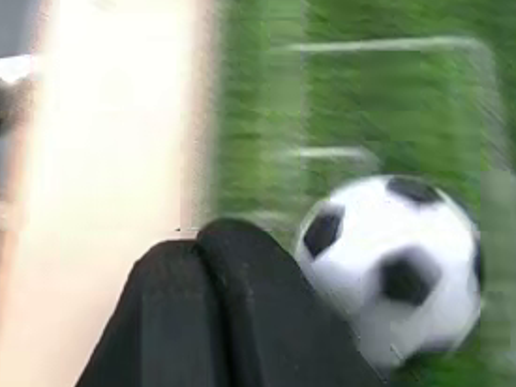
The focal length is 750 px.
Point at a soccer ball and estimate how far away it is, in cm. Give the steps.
Pixel: (391, 256)
Opposite edges: (344, 187), (459, 344)
Size in pixels = √((459 − 344)² + (344 − 187)²) = 195 px
True size ≈ 2.3 cm
Distance = focal length × true size / size in pixels = 750 × 2.3 / 195 = 8.8 cm
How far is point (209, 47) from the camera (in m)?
0.129
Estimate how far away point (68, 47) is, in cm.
13.5
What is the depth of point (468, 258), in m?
0.088
